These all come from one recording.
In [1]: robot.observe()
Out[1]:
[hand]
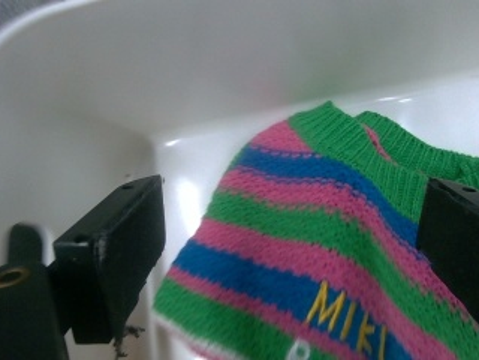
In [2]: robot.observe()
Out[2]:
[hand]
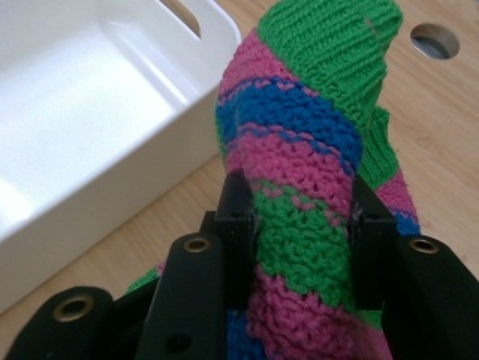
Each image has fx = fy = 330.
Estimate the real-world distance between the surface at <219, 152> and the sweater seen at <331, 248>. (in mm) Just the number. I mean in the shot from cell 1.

91

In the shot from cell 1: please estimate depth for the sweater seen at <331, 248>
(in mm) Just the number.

124

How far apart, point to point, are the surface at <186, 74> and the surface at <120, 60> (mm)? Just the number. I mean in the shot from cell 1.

28

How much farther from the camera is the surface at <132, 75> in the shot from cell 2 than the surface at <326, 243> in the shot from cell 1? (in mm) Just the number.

178

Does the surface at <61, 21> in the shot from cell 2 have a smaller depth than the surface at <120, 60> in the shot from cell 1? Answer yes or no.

No

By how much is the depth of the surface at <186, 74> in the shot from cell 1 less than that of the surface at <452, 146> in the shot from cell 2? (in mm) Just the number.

130

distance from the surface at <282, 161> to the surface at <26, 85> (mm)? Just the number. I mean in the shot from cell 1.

107

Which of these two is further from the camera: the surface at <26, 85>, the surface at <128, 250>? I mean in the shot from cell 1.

surface at <26, 85>

